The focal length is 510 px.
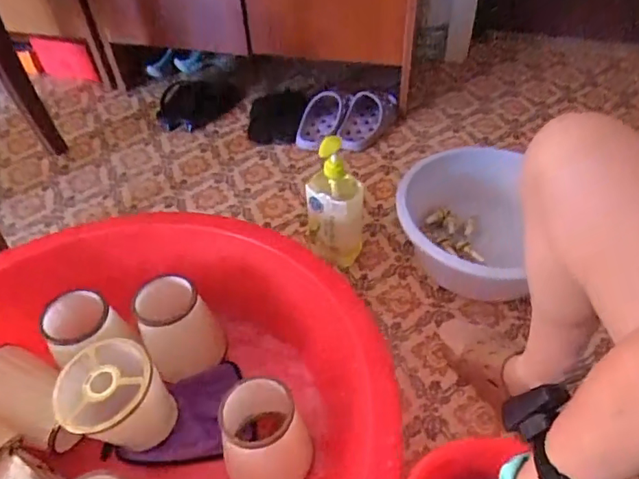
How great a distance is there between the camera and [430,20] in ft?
5.739

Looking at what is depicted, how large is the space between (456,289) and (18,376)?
72.0cm

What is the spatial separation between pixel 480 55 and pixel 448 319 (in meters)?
1.335

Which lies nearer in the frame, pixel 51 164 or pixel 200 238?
pixel 200 238

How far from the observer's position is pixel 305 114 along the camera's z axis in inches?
53.33

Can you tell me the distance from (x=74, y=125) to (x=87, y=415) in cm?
100.6

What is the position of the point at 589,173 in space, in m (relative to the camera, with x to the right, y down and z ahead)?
(0.243, -0.060, 0.451)

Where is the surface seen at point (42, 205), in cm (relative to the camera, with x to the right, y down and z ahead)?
(-64.0, -7.9, 123.1)

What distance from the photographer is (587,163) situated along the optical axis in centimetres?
44.1

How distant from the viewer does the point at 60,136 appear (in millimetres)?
1384

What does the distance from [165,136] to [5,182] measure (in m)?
0.394

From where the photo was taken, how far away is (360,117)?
149.2 cm

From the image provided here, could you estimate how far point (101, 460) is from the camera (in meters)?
0.738

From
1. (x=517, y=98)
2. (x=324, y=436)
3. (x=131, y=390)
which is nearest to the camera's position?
(x=131, y=390)

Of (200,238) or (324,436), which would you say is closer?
(324,436)

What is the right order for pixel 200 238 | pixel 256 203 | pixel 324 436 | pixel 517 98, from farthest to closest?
1. pixel 517 98
2. pixel 256 203
3. pixel 200 238
4. pixel 324 436

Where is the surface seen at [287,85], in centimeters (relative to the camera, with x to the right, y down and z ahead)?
(-10.4, -50.4, 169.0)

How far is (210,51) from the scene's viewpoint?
4.888 ft

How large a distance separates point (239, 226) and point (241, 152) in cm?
56.8

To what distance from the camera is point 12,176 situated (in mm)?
1314

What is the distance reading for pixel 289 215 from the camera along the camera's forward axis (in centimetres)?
116.1

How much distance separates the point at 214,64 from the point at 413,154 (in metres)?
0.715

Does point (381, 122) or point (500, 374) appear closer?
point (500, 374)
